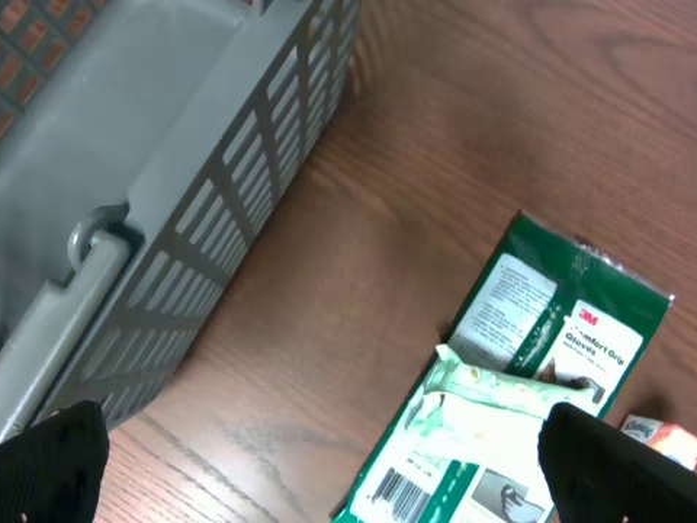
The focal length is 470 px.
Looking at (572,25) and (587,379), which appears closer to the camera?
(587,379)

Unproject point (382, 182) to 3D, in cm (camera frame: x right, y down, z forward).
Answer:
(2.9, -7.0, 42.3)

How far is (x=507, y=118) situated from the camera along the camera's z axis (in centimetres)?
44.0

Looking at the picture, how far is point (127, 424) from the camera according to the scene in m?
0.373

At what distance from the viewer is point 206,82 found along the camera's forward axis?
143mm

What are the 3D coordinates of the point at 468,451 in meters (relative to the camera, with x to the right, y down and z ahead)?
(0.086, 0.137, 0.347)

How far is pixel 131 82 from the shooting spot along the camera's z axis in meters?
0.411

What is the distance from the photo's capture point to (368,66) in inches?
17.55

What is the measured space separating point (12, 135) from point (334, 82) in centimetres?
29.1

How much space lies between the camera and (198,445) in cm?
37.3

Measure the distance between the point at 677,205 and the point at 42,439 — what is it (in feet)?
1.626

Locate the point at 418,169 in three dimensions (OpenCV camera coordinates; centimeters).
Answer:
(6.2, -8.2, 42.7)

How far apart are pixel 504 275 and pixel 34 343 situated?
348mm

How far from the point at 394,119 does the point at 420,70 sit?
0.057m

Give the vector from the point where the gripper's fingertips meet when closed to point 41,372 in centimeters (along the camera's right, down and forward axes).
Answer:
(-7.9, -0.3, 3.1)

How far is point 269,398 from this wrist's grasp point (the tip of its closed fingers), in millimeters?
304

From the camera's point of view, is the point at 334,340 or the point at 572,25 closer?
the point at 334,340

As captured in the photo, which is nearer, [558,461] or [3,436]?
[558,461]

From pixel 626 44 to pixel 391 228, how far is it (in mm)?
292

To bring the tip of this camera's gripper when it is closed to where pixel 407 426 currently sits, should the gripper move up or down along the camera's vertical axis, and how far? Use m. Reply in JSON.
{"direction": "down", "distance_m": 0.095}

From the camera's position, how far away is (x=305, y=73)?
0.794ft

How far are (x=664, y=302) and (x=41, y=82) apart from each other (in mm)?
559

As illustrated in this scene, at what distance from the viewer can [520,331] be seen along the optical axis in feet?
1.270

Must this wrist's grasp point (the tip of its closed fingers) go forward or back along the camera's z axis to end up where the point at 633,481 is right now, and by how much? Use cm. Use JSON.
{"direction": "back", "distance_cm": 2.4}

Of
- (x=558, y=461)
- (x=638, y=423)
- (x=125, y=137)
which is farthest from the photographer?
(x=125, y=137)

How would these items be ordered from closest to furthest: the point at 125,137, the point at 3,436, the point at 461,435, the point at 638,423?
1. the point at 3,436
2. the point at 461,435
3. the point at 638,423
4. the point at 125,137

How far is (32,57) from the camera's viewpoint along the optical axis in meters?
0.371
